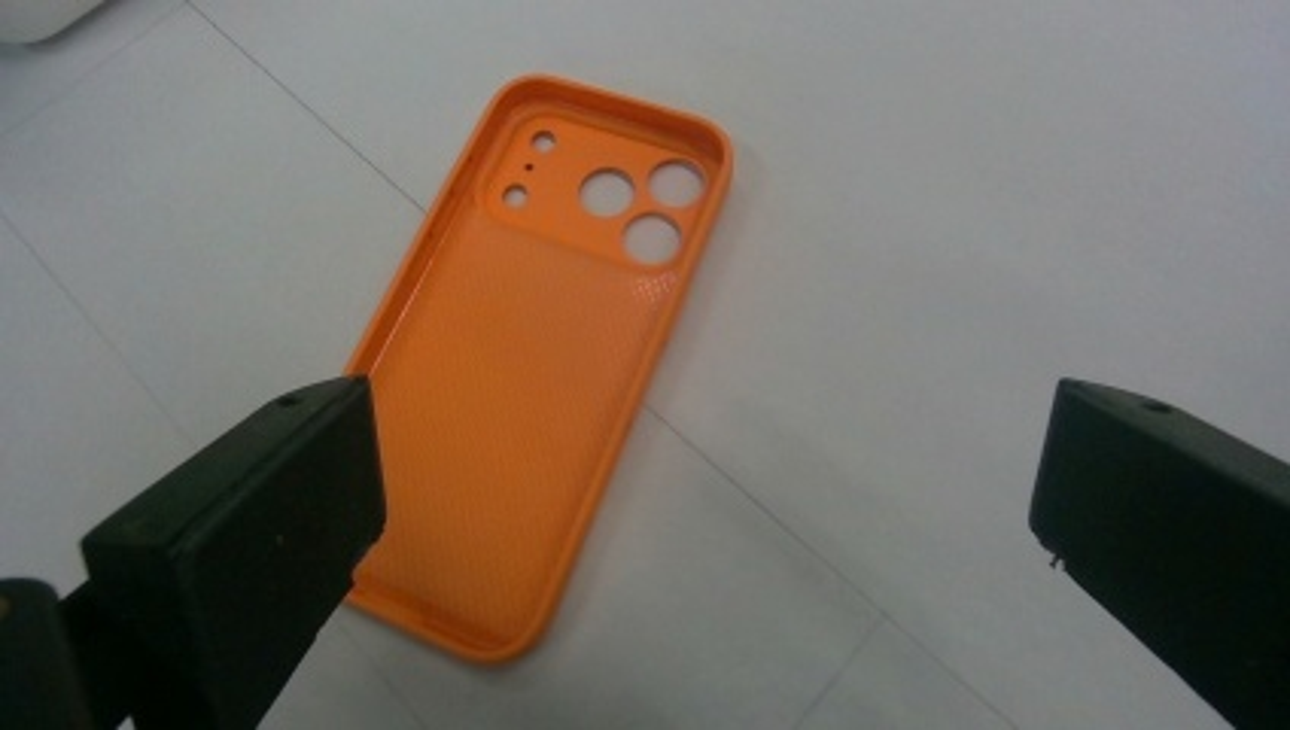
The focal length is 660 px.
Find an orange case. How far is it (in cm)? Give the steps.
Location: (512, 342)
Endpoints: (396, 622), (612, 96)
Apparent size = √((612 - 396)² + (622 - 96)²) = 569 px
True size ≈ 15.8 cm
Distance from the camera = focal length · true size / apparent size = 660 · 15.8 / 569 = 18.3 cm
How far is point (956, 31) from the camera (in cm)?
20.9
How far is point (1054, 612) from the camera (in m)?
0.15
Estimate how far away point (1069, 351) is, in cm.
17.3
